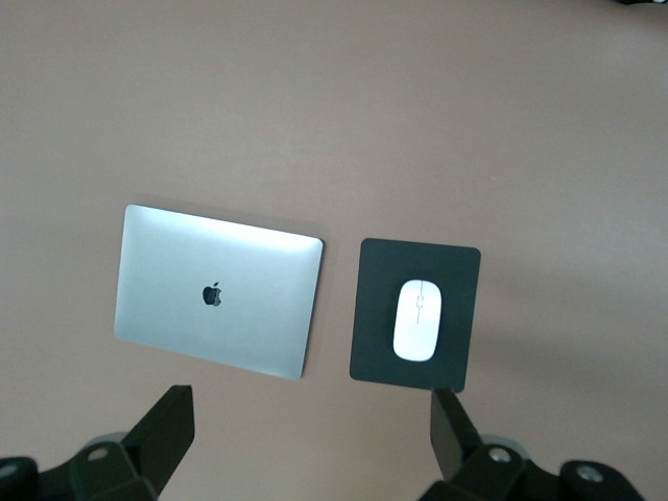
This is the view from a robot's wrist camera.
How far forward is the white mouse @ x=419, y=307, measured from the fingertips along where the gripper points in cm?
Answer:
Roughly 39 cm.
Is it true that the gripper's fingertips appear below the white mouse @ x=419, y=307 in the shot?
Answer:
Yes.
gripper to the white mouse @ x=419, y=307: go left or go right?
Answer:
Right.
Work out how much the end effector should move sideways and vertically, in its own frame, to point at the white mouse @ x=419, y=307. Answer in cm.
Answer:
Right by 12 cm, then down by 4 cm.
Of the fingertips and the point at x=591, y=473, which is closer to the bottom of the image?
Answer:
The point at x=591, y=473.
